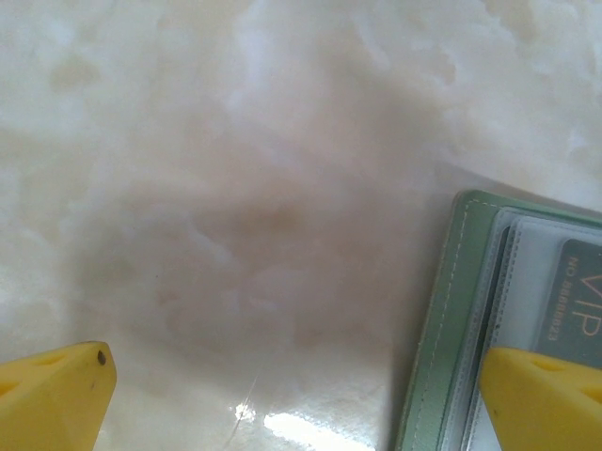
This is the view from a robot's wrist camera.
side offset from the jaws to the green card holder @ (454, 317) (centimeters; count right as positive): 4.6
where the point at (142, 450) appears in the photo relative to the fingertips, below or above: below
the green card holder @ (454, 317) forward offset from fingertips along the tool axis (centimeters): 1.6
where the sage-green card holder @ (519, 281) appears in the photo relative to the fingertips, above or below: above
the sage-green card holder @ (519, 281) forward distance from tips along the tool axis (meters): 0.020
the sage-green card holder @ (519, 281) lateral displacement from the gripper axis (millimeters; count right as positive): 64
